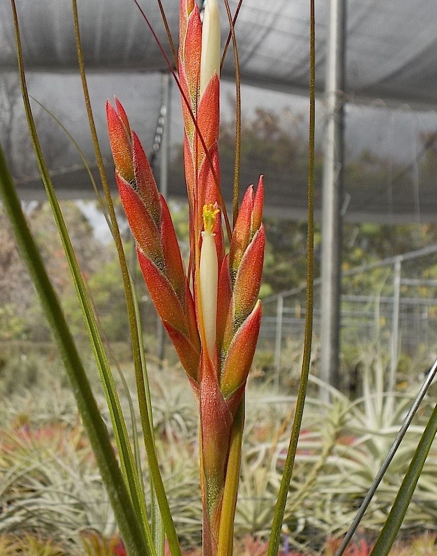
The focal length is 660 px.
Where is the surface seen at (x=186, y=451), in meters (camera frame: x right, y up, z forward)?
(-0.05, -0.29, 1.09)

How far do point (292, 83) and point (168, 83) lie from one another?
798 millimetres

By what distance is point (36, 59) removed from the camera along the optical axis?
246 cm

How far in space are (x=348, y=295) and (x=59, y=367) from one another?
75.9 inches

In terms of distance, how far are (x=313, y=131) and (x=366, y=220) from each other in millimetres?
3512

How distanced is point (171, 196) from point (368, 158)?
136cm

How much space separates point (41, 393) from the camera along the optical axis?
90.4 inches

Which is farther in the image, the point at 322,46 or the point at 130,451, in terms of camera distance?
the point at 322,46

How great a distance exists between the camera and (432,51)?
7.74ft

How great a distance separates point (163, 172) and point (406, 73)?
139 centimetres

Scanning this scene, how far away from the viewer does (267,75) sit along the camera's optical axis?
281 cm

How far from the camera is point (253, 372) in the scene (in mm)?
3240

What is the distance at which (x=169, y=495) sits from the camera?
0.93 m

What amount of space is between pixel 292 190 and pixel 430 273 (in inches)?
56.5

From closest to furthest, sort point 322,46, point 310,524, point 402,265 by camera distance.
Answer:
point 310,524
point 322,46
point 402,265

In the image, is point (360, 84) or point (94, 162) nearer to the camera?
point (360, 84)

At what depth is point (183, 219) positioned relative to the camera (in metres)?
5.85

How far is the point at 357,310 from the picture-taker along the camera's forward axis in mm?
4275

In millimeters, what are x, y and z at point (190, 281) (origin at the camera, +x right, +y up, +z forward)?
(-12, -1, 287)

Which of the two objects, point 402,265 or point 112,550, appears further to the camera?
point 402,265

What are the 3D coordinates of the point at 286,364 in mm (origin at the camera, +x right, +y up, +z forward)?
(387, -493, 3781)

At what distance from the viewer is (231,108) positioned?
11.8 ft

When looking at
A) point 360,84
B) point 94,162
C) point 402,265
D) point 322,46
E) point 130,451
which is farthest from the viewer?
point 402,265
